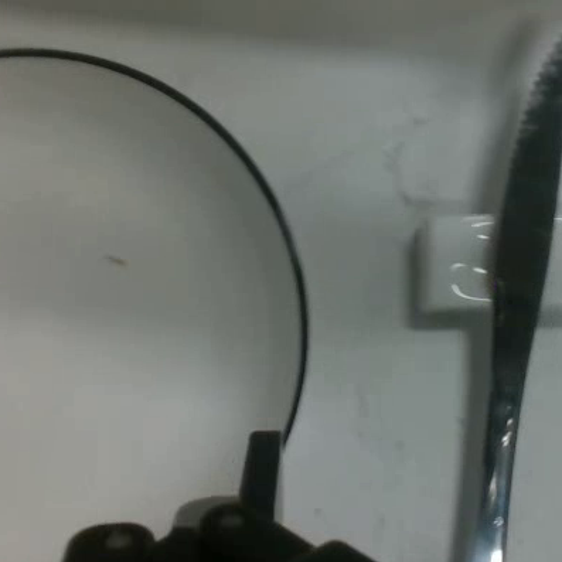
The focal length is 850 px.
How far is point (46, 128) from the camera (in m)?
0.289
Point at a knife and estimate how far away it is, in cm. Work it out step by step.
Position in the image: (530, 198)
Edges: (492, 299), (540, 305)
Size in the image = √((540 − 492)² + (305 − 299)²) = 48 px
Physical size ≈ 1.5 cm
Depth = focal length × physical size / size in the image = 850 × 1.5 / 48 = 26.6 cm
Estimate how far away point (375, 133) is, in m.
0.291
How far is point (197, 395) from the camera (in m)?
0.281
